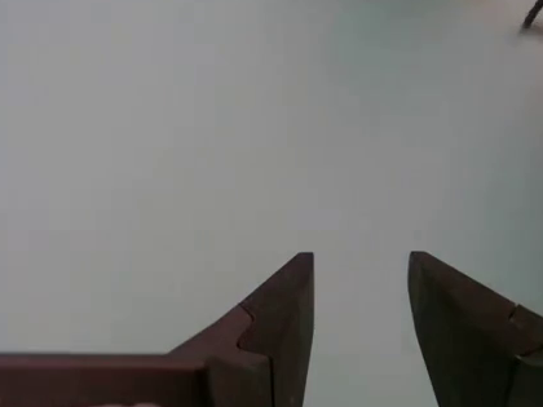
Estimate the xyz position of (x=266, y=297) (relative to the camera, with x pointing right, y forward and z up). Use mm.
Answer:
(-1, 78, -17)

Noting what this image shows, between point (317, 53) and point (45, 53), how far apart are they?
0.181 metres

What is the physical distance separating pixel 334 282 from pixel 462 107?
0.156 m

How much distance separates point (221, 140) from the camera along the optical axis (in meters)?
0.268

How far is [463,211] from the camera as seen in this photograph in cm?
25.0

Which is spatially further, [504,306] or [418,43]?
[418,43]

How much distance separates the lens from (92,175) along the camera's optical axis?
25.8 centimetres

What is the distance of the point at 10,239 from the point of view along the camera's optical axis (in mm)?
242

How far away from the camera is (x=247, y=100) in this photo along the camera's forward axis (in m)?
0.280

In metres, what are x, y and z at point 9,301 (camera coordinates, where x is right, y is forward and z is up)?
(-0.132, 0.229, -0.050)

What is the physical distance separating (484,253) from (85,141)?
0.821 ft

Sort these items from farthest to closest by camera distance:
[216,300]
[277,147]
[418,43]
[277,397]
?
[418,43] > [277,147] > [216,300] > [277,397]

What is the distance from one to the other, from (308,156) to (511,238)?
136 mm

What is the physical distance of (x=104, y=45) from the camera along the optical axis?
29.5 cm

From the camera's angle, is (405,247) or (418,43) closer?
(405,247)

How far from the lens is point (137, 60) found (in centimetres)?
29.1

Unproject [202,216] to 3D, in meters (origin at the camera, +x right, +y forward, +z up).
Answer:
(-0.039, 0.248, -0.007)

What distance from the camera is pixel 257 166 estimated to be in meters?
0.261

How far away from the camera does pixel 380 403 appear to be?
0.208 meters

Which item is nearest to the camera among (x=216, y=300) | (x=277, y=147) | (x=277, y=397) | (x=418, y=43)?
(x=277, y=397)

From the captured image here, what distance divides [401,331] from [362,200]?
79 mm

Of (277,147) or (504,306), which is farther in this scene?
(277,147)

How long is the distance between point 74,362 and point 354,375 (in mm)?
201
